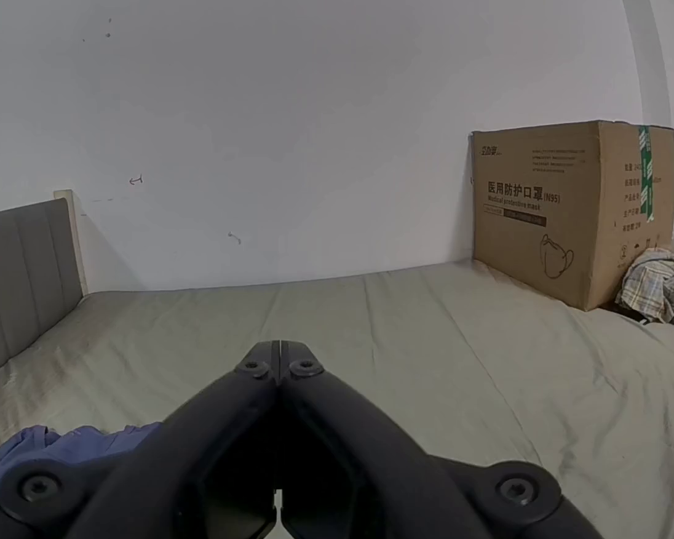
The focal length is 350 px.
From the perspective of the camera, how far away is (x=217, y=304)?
1.03 m

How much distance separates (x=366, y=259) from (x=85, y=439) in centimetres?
105.6

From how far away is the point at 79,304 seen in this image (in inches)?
38.11

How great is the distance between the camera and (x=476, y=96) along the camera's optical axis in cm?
120.9

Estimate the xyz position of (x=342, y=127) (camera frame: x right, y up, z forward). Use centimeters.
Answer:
(2.7, 48.6, 113.7)

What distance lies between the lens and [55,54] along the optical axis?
80.1 centimetres

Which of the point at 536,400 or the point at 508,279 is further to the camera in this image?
the point at 508,279

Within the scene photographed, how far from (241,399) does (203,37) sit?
1245 mm

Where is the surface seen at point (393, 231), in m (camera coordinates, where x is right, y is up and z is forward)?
(0.211, 0.138, 1.294)

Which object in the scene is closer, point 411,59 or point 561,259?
point 561,259

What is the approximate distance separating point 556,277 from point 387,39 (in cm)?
98.4

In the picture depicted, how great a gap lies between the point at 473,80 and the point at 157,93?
120.3 cm

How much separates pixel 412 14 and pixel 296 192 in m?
0.82

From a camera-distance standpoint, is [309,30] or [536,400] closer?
[536,400]

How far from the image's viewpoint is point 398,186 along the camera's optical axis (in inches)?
49.14

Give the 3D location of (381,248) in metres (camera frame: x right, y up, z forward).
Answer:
(0.167, 0.076, 1.303)

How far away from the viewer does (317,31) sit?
1.01 metres

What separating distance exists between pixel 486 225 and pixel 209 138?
1067mm

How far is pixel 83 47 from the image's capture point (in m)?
0.83

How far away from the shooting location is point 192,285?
46.77 inches

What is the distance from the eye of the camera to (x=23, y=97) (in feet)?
2.68
